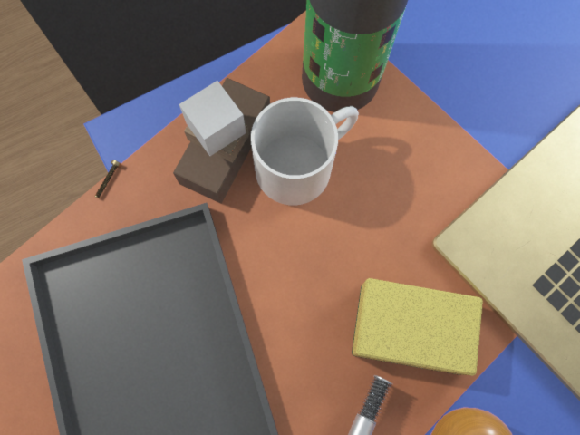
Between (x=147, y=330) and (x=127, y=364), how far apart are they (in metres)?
0.037

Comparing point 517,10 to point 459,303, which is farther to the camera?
point 517,10

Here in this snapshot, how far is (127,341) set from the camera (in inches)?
22.43

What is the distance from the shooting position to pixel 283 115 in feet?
1.884

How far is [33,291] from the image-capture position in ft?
1.848

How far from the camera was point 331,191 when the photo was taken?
0.615 meters

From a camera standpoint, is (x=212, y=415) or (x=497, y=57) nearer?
(x=212, y=415)

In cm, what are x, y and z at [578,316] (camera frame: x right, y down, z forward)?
(28.7, 9.8, 57.2)

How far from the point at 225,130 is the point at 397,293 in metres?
0.223

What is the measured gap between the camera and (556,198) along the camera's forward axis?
23.77 inches

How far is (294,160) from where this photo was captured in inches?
24.38

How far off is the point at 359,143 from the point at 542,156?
195 millimetres

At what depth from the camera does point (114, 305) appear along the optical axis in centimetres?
57.8

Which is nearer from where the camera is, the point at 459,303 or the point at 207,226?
the point at 459,303

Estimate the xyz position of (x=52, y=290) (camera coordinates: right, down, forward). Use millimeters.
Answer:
(-240, 74, 581)

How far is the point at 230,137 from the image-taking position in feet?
1.802

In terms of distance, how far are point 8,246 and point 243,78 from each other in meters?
0.836
